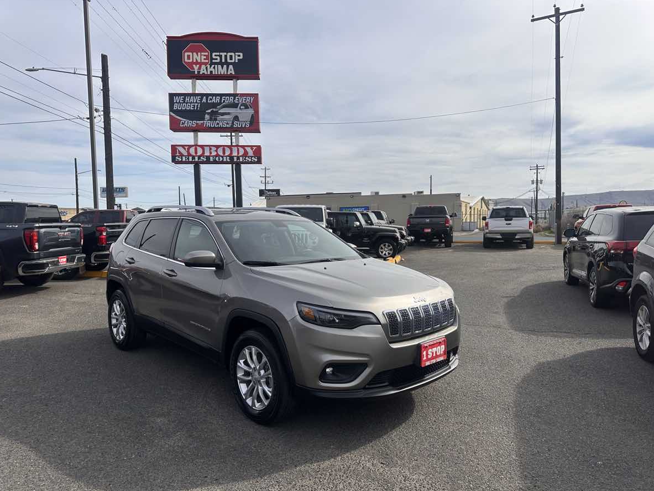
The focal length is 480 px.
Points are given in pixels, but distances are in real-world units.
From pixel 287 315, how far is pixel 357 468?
1.12 meters

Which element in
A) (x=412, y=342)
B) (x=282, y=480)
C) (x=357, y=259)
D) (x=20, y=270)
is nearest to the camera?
(x=282, y=480)

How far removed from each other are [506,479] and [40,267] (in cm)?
922

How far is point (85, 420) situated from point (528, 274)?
10.8m

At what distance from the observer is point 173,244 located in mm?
5056

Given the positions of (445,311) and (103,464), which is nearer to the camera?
(103,464)

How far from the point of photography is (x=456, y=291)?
9802mm

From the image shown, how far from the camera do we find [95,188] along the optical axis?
19.6 metres

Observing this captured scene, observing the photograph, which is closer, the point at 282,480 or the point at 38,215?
the point at 282,480

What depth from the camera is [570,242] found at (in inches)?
388

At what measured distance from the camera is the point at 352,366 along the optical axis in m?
3.41

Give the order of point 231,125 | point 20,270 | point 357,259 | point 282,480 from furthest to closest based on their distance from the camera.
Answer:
point 231,125 → point 20,270 → point 357,259 → point 282,480

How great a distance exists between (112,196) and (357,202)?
34198 millimetres

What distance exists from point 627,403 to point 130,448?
158 inches

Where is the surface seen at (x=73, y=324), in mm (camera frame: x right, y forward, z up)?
(-3806, 7212, -1189)

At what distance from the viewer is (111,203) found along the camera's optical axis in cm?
2093

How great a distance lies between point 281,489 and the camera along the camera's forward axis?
2.90 meters

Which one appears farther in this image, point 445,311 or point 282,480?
point 445,311

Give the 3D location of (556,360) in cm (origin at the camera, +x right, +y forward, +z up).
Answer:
(253, 528, -126)

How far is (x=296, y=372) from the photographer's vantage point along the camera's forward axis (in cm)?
344

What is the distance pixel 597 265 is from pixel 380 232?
9.44 m

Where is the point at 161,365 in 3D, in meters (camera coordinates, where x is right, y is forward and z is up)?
(-1.81, 5.24, -1.31)

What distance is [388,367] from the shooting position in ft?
11.3
